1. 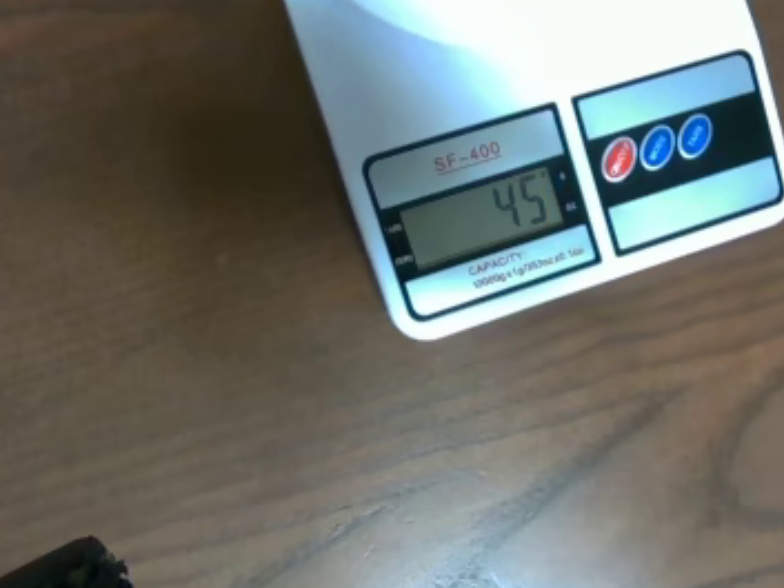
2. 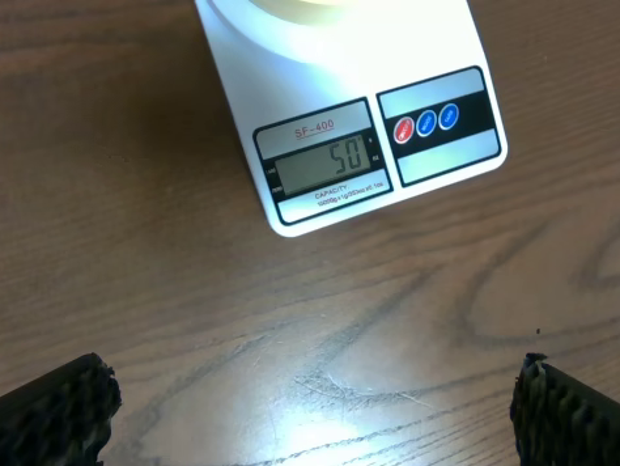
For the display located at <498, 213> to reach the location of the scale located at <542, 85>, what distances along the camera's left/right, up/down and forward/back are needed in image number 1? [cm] Right 1.5 cm, up 4.2 cm and back 0.1 cm
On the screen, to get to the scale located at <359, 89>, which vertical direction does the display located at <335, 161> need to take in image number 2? Up
